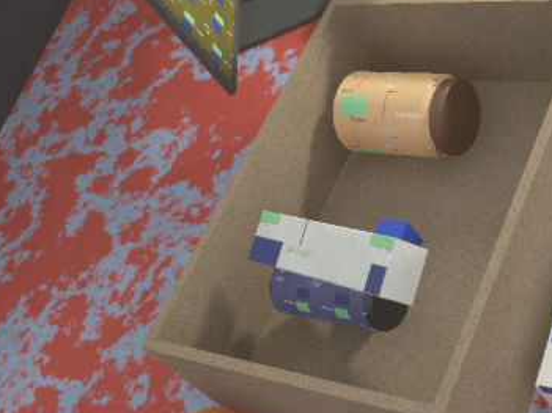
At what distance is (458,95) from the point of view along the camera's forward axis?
94.3cm

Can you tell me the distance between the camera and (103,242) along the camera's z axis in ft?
3.94

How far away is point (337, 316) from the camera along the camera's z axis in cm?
87.4

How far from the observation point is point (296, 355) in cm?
95.0

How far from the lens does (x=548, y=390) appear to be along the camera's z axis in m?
0.76

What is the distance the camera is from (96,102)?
4.516 ft

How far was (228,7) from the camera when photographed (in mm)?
1164

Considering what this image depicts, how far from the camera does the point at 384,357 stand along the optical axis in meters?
0.90

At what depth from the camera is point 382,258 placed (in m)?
0.77
